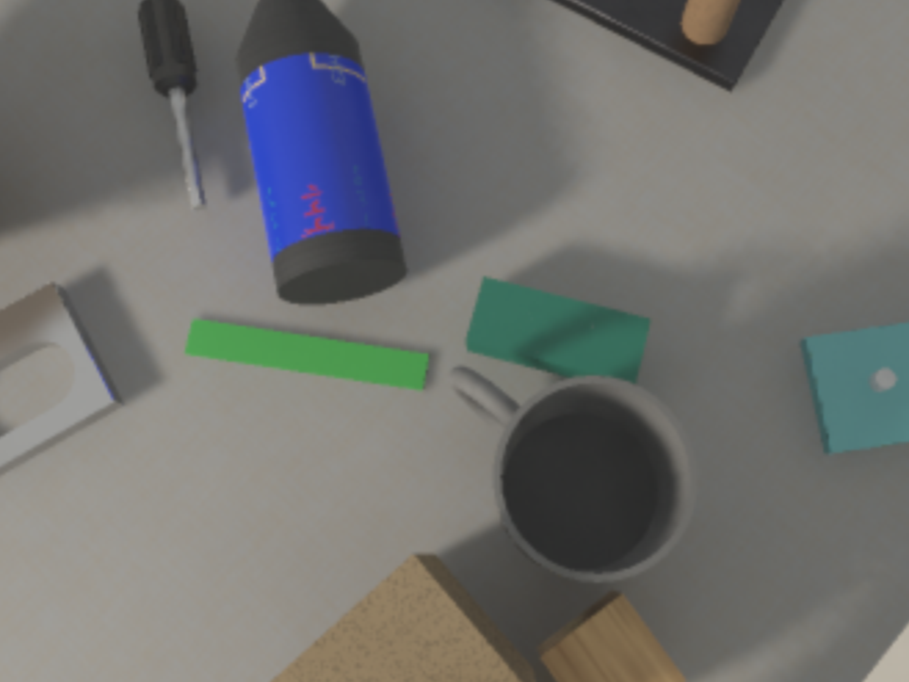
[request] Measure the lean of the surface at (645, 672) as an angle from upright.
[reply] 90 degrees
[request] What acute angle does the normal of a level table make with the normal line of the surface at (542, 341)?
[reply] 1 degree
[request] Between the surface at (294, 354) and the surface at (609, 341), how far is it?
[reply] 15.3 cm
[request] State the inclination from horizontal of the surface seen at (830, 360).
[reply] 0 degrees
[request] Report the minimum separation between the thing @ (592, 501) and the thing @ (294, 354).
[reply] 3.2 cm
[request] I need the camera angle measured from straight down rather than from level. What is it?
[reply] 13 degrees
